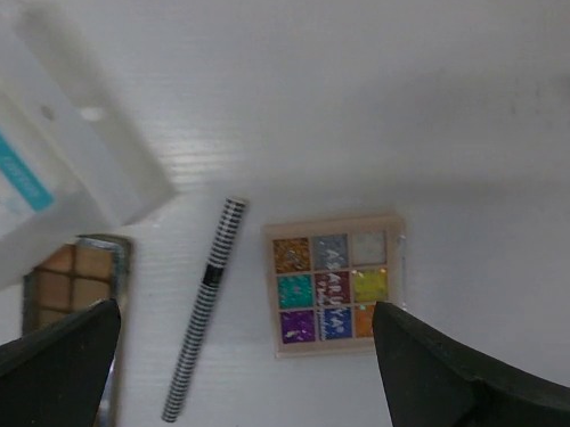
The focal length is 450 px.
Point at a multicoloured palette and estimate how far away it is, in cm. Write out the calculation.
Pixel: (333, 285)
Endpoints: (333, 221), (341, 351)
Size in pixels = √((341 − 333)² + (351 − 221)²) = 130 px
Physical size ≈ 7.0 cm
Distance = focal length × physical size / size in pixels = 450 × 7.0 / 130 = 24.2 cm
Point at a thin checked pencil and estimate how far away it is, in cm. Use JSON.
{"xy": [203, 311], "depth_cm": 23.2}
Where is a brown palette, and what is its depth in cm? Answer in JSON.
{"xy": [55, 287], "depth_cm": 23.4}
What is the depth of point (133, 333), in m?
0.243
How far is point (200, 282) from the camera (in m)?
0.235
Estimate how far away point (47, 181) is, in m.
0.199
